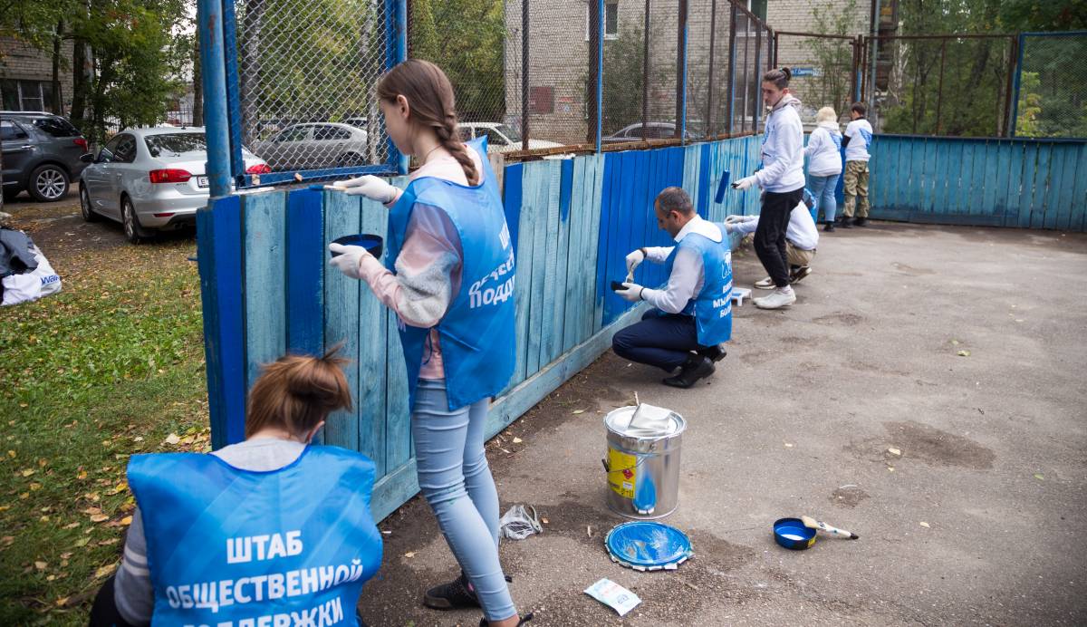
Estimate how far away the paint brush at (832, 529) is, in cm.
371.1
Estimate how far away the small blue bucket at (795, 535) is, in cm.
367.2
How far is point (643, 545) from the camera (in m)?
3.64
